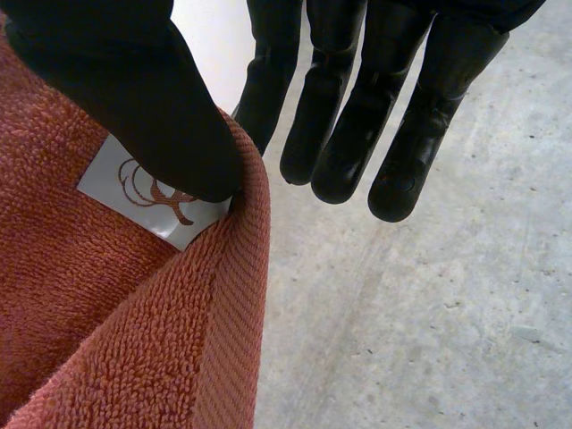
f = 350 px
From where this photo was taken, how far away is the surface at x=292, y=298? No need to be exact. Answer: 0.78 m
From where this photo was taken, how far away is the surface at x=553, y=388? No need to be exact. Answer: 0.54 m
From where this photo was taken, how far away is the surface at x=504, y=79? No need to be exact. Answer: 0.77 m
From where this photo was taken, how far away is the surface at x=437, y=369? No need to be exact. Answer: 0.62 m
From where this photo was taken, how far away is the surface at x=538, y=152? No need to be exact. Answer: 0.69 m
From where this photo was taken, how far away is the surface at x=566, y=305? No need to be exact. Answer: 0.58 m
